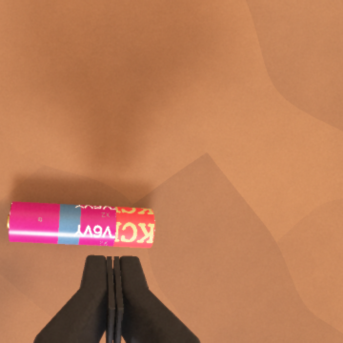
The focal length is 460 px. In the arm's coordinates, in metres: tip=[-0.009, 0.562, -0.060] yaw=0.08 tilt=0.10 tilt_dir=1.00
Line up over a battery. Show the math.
Battery: pixel (80, 225)
Spot straight below the gripper: (105, 243)
Error right in the image ≈ -0.011 m
Error up in the image ≈ 0.010 m
Image right, in the arm's axes = (cos(yaw), sin(yaw)) = (cos(0.08), sin(0.08)) = (0.997, 0.080)
Image up, in the arm's axes = (-sin(yaw), cos(yaw)) = (-0.080, 0.997)
Move = error right * image right + error up * image up = -0.011 * (0.997, 0.080) + 0.010 * (-0.080, 0.997) = (-0.012, 0.009) m
New position = tip + move = (-0.009, 0.562) + (-0.012, 0.009) = (-0.021, 0.571) m
Distance to move = sqrt((-0.012)^2 + 0.009^2) = 0.015 m
Lined up to begin with (within 0.02 m)? 0.015 < 0.02, so yes
